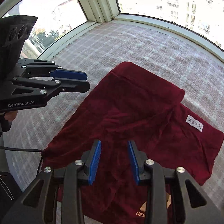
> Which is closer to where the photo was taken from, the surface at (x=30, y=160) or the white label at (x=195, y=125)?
the white label at (x=195, y=125)
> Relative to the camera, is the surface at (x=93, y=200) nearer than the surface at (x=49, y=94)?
no
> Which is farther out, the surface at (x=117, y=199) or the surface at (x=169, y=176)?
the surface at (x=117, y=199)
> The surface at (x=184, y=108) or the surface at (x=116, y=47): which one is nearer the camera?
the surface at (x=184, y=108)
